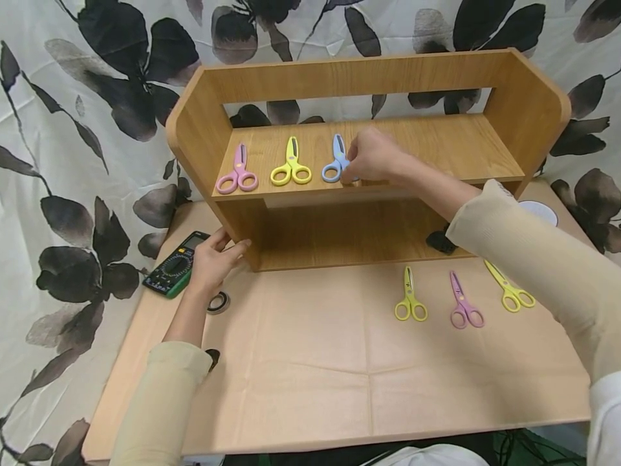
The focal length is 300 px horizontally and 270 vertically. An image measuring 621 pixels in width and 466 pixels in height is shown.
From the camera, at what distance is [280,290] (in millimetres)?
653

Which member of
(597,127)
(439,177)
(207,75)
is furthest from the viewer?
(597,127)

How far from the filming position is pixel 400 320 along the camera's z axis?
561 mm

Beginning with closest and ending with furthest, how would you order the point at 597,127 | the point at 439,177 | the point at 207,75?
the point at 439,177
the point at 207,75
the point at 597,127

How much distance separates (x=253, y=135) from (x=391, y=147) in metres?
0.318

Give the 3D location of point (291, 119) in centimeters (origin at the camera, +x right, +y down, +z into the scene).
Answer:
(-3.7, -25.2, 61.8)

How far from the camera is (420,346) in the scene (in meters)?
0.519

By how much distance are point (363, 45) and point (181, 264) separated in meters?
0.595

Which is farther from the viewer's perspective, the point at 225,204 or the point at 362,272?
the point at 362,272

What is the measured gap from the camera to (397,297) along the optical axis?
594mm

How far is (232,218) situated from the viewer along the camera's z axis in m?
0.567

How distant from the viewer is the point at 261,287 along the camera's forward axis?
662 millimetres

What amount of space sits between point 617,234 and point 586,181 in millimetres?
151

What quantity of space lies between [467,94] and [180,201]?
2.451ft

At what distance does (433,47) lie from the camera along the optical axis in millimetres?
476

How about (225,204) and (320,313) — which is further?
(320,313)

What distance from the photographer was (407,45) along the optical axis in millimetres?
479

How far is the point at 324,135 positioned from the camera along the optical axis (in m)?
0.548

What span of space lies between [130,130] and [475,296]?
741 millimetres

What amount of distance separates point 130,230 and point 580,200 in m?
1.023

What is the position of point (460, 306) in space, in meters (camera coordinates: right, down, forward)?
(0.293, 0.160, 0.561)

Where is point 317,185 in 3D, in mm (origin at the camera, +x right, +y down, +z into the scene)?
(12, -80, 463)
